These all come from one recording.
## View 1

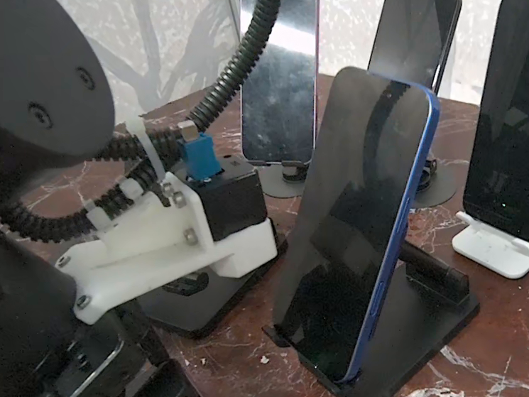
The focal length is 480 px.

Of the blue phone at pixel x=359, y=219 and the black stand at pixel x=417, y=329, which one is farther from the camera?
The black stand.

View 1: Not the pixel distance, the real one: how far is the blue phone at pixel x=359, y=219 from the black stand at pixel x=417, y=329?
Around 10.2 cm.

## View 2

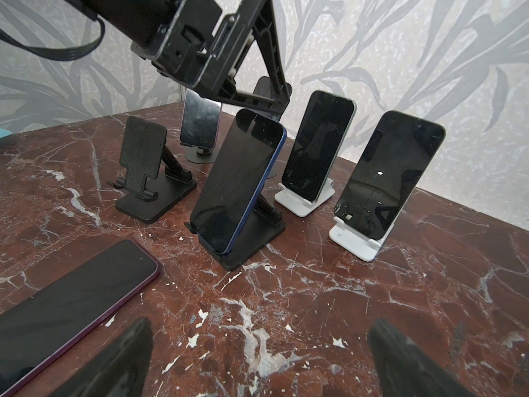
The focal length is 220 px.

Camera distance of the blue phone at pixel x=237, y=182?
Around 24.6 cm.

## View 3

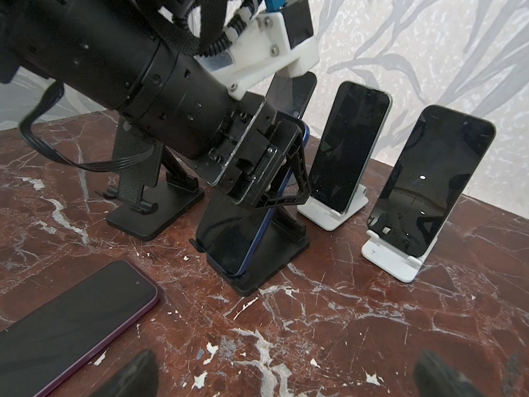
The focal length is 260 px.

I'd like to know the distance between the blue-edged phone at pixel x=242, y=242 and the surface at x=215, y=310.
Around 7.1 cm.

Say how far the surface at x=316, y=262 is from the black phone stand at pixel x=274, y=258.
Around 5.2 cm.

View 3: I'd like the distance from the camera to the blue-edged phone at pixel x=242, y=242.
Around 24.5 cm.

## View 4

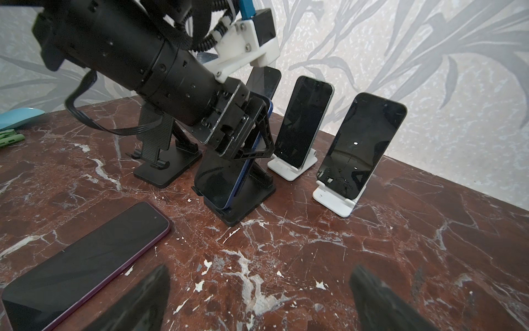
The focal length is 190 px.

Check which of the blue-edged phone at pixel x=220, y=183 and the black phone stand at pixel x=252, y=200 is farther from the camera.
The black phone stand.

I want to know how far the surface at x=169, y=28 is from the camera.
Around 14.0 cm.

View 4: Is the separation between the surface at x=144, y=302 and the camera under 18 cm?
Yes.

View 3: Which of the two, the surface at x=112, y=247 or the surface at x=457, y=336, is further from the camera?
The surface at x=112, y=247.

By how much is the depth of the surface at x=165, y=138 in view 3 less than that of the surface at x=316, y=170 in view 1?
9.1 cm.

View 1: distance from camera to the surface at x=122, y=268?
Around 22.8 cm.

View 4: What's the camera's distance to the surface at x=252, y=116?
Around 18.8 cm.

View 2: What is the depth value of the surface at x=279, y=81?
Around 18.1 cm.

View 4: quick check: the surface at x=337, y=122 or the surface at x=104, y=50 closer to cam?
The surface at x=104, y=50.

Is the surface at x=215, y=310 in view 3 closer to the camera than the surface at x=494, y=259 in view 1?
Yes.

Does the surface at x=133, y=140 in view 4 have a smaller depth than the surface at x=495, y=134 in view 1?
No.

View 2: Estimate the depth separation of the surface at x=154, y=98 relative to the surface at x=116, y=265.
Around 51.2 cm.

